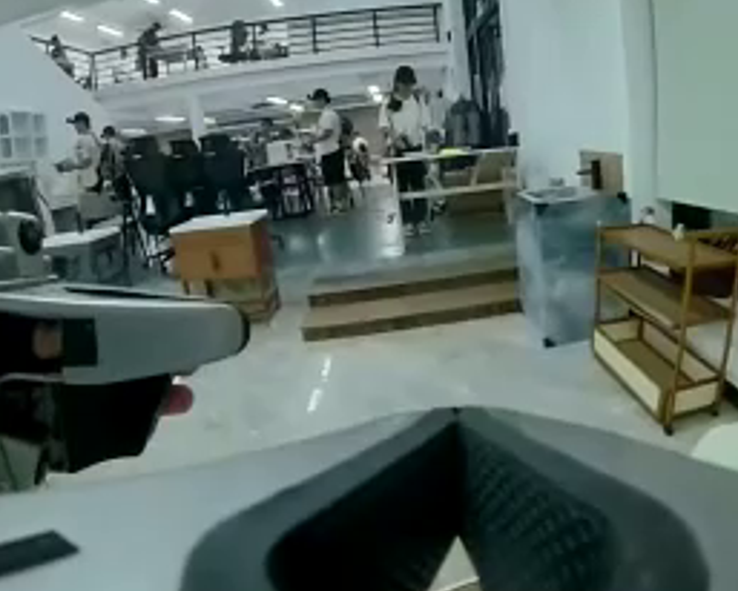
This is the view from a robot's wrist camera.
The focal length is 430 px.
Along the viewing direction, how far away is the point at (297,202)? The depth is 4.93m.
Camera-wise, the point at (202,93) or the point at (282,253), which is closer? Pretty sure it's the point at (282,253).
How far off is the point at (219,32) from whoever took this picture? Close to 4.20m.
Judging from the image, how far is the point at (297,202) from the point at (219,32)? About 2.09m, straight-line.
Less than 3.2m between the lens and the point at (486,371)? yes
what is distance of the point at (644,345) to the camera 1.86m from the camera.
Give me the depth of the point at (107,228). Roughly 3.30m.
